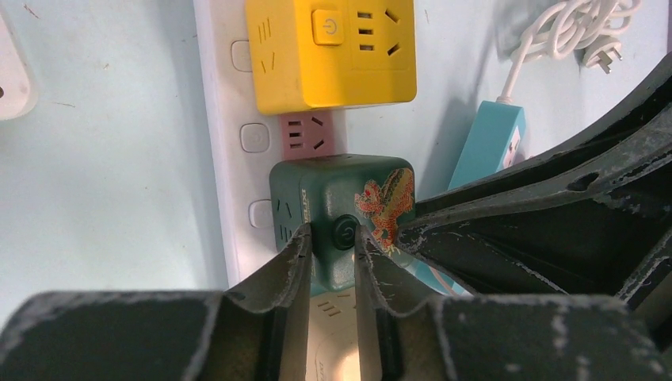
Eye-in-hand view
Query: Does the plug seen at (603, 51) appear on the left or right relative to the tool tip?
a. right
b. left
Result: a
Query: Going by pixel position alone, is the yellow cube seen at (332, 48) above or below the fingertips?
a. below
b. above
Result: b
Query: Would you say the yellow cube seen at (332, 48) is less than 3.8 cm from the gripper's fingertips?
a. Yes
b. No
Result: b
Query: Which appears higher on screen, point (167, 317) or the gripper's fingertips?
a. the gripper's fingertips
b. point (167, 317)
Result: a
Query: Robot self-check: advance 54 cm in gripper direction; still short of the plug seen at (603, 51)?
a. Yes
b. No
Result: b
